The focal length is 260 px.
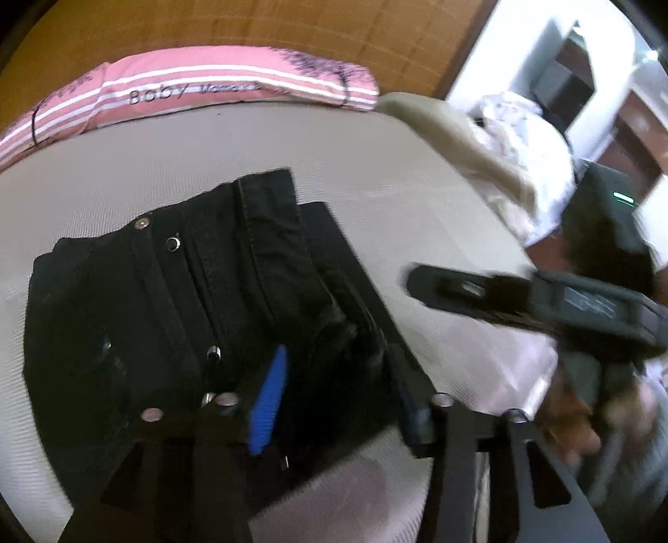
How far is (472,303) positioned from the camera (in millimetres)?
118

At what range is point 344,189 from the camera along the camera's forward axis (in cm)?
30.3

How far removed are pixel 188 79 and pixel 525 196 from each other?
34.34 inches

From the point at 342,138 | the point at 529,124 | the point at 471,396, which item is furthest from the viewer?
the point at 529,124

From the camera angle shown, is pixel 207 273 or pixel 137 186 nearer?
pixel 207 273

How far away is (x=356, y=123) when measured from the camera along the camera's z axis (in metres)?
0.453

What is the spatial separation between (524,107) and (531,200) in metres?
0.598

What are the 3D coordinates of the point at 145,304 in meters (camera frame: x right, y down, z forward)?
(-0.102, 0.017, 0.115)

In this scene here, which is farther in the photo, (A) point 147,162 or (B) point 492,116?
(B) point 492,116

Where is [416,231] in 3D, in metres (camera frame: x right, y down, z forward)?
(0.099, -0.048, 0.304)

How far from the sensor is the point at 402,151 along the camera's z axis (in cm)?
44.7

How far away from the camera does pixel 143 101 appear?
0.245m

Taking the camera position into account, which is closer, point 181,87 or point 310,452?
point 310,452

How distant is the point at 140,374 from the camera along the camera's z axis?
4.01 inches

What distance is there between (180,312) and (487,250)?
0.397 m

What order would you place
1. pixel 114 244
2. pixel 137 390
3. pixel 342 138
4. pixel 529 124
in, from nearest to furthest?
1. pixel 137 390
2. pixel 114 244
3. pixel 342 138
4. pixel 529 124

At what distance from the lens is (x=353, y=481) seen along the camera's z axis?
0.130 m

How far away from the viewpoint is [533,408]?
21.1 cm

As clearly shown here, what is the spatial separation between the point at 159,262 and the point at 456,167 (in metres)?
0.738

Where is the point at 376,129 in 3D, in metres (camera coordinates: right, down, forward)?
(0.084, -0.285, 0.467)

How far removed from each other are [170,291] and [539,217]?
3.237ft

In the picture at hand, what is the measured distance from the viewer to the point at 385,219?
296 millimetres

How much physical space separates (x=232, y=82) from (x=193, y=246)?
0.342 m
